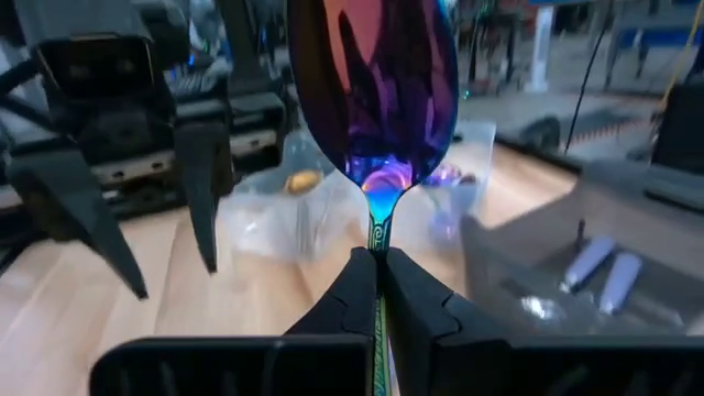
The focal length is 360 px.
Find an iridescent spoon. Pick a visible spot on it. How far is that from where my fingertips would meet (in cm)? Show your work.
Where the fingertips would meet: pixel (383, 260), depth ≈ 10.9 cm
Iridescent spoon: pixel (370, 45), depth ≈ 8.4 cm
Ahead = object depth - fingertip depth = 8.4 - 10.9 = -2.5 cm
Right of the fingertips ≈ -0.6 cm
Down from the fingertips ≈ -5.5 cm
Straight-line distance = √(ahead² + right² + down²) = √((-2.5)² + (-0.6)² + (-5.5)²) = 6.1 cm
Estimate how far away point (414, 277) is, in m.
0.083
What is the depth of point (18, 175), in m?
0.157
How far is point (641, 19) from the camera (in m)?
3.445
